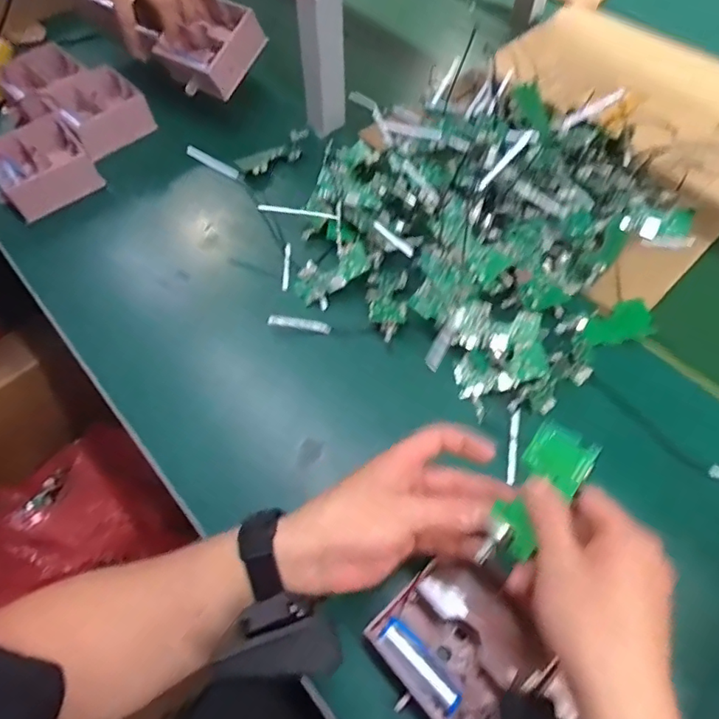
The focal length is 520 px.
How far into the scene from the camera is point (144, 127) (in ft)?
2.305

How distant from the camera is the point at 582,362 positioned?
50.3cm

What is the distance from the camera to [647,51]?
0.760 metres

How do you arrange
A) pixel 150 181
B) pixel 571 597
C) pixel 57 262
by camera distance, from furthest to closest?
pixel 150 181
pixel 57 262
pixel 571 597

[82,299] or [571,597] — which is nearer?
[571,597]

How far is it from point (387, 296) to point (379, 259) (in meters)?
0.049

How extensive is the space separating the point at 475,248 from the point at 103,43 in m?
0.789

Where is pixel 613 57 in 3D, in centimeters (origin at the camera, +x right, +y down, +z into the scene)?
(37.9, -45.0, 75.3)

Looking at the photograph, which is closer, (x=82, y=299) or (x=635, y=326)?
(x=635, y=326)

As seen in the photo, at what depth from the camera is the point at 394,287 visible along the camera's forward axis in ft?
1.810

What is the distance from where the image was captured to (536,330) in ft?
1.681

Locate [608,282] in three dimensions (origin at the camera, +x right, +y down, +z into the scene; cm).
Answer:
(27.2, -8.5, 56.2)

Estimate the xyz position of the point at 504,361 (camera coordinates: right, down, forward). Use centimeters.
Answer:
(14.0, 0.2, 50.1)

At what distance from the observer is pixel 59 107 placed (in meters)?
0.687

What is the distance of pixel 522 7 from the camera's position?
2.648 feet

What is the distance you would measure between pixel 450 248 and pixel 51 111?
574 millimetres

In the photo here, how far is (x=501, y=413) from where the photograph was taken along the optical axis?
488mm

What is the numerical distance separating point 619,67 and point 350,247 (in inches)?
20.83

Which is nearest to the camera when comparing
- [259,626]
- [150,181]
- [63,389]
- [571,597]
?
[571,597]

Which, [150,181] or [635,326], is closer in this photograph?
[635,326]

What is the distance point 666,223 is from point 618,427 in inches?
10.82

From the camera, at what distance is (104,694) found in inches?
13.13

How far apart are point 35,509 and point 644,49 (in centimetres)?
139.3
